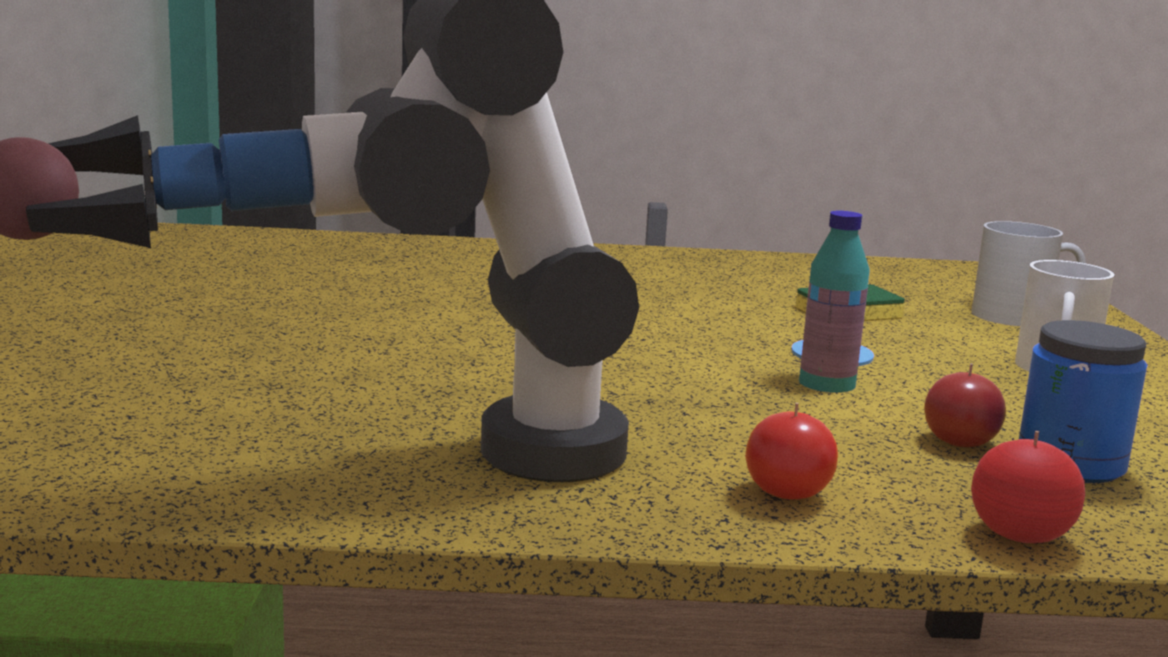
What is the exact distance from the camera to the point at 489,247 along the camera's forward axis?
172.6 centimetres

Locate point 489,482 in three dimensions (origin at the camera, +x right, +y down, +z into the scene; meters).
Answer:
(-0.072, 0.118, 0.956)

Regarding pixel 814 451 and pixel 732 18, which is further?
pixel 732 18

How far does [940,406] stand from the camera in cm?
105.9

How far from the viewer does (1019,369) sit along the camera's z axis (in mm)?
1305

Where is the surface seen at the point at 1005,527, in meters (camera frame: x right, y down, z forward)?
(0.297, 0.140, 0.881)

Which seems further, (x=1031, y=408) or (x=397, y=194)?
(x=1031, y=408)

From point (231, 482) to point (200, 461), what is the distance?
0.049 meters

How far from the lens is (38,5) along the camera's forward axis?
358.0 centimetres

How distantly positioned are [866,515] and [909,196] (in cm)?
353.7

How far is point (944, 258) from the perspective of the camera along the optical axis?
4.394 m

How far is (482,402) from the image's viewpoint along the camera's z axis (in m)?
1.126

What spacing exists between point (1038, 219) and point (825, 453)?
3809 mm

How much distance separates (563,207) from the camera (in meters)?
0.922

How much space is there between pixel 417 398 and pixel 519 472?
0.200 m

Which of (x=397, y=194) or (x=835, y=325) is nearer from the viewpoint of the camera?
(x=397, y=194)

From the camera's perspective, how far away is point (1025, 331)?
1.302m
